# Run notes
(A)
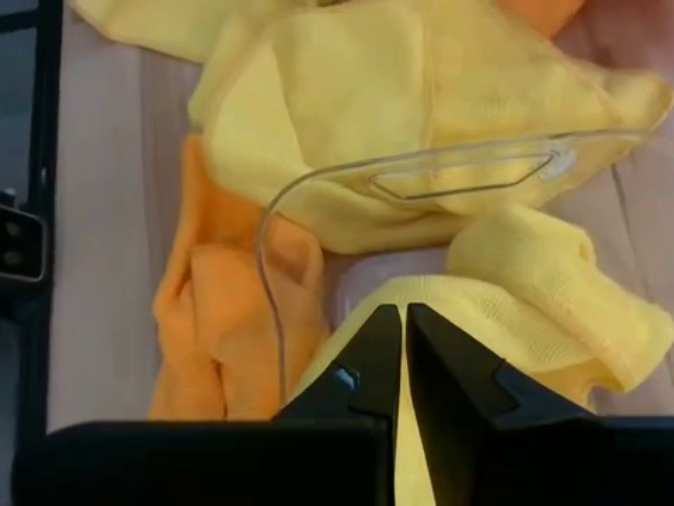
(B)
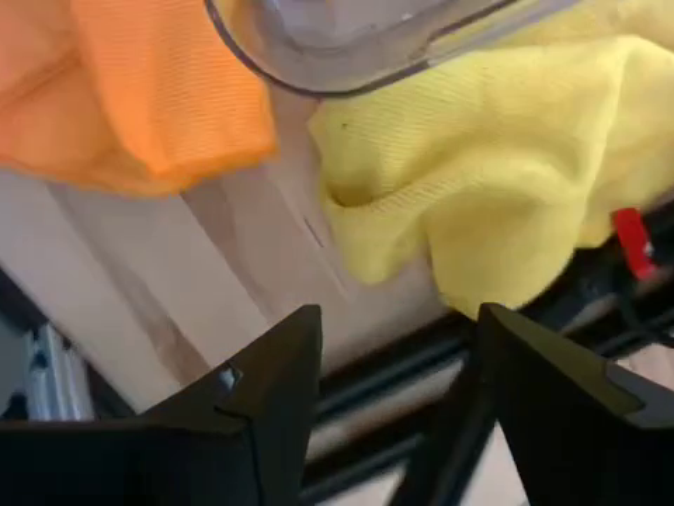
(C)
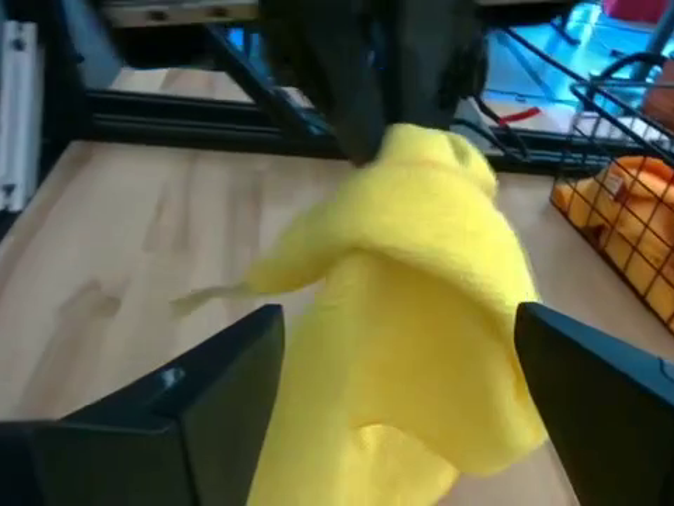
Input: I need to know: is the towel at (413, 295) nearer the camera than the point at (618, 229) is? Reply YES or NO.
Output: YES.
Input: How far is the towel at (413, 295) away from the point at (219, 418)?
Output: 2.7 inches.
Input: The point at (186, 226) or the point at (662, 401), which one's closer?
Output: The point at (662, 401).
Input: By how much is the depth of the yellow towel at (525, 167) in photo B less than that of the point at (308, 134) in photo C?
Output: 11.7 inches.
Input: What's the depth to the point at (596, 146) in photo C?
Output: 21.4 inches.
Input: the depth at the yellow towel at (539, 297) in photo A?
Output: 6.4 inches.
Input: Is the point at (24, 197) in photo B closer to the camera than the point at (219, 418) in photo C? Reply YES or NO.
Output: NO.
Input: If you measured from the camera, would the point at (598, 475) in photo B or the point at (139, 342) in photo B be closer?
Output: The point at (598, 475) in photo B.
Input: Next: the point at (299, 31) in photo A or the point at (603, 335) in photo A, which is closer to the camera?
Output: The point at (603, 335) in photo A.
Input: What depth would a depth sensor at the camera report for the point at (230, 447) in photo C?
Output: 3.0 inches.
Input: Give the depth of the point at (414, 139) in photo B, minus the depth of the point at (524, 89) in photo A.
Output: -2.9 inches.
